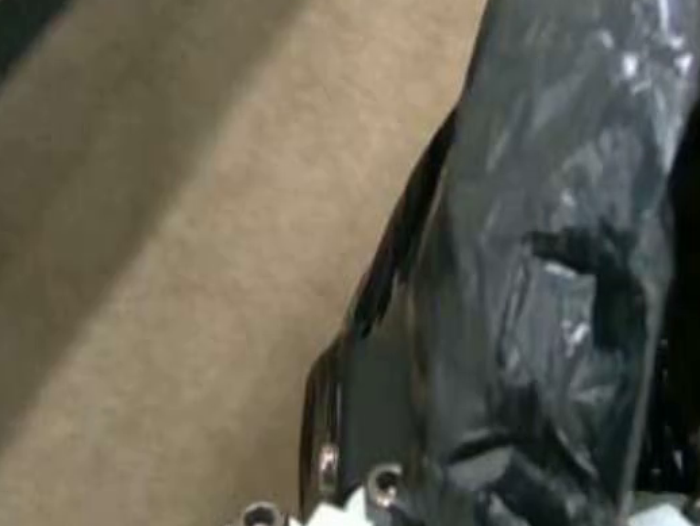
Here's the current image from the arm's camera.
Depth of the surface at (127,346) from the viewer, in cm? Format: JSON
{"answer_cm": 49.2}
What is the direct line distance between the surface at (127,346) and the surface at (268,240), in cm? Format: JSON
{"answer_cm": 12.8}
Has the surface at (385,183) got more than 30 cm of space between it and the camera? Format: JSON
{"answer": true}
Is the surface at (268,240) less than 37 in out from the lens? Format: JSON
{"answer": true}
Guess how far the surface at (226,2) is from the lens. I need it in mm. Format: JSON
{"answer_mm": 616}
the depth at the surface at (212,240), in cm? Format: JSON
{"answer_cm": 53.7}
